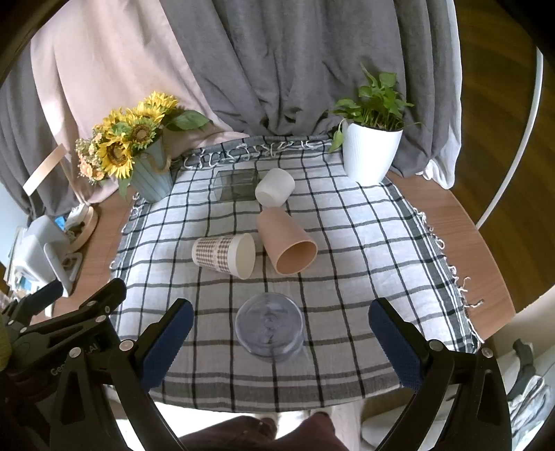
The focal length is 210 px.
**Quick check: width of the white cup @ 274,188?**
Around 8.5 centimetres.

**I'd like the distance from the camera to the white plant pot @ 368,149.**
Around 39.7 centimetres.

